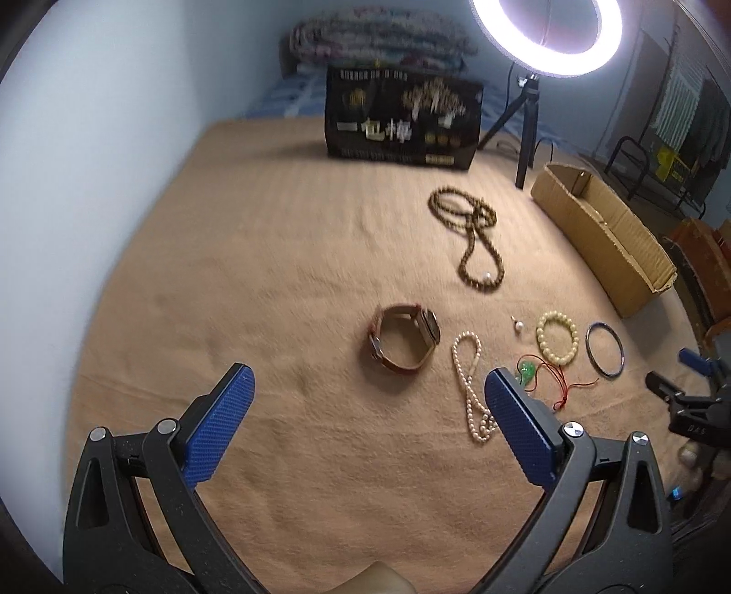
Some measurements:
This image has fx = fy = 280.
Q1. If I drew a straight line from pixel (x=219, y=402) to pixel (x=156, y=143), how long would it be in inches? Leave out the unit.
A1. 18.4

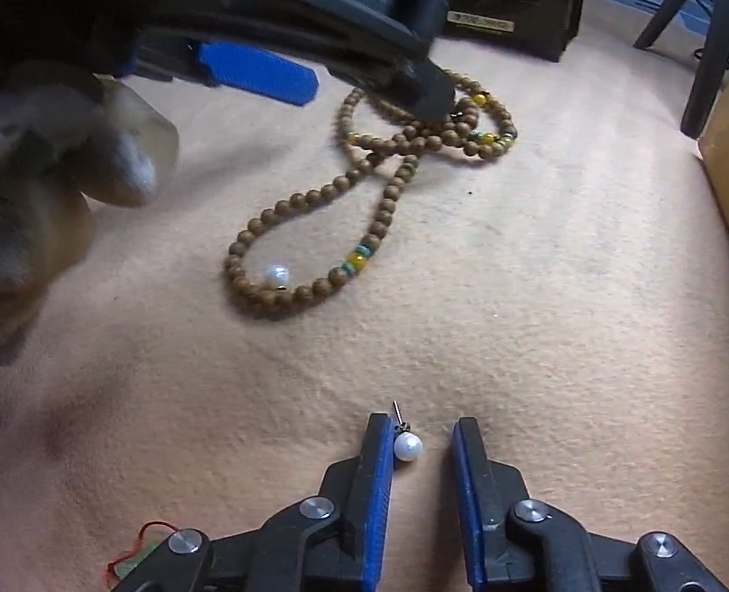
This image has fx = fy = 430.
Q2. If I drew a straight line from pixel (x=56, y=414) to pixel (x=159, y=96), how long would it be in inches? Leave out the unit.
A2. 8.7

